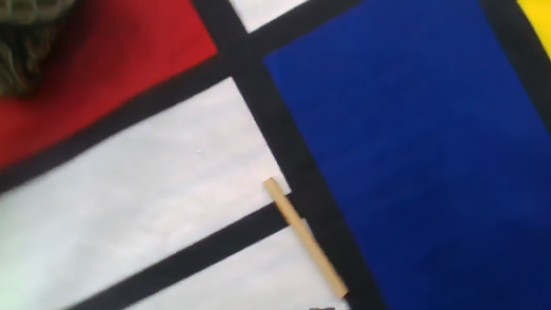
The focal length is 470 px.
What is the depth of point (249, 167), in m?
0.353
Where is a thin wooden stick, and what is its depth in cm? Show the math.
Position in the image: (287, 209)
Endpoints: (268, 180), (344, 294)
Size in the image = √((344 − 268)² + (294 − 180)²) = 137 px
Actual size ≈ 10.0 cm
Distance from the camera = focal length × actual size / size in the image = 470 × 10.0 / 137 = 34.3 cm
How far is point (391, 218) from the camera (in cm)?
34.8
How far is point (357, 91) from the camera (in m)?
0.352
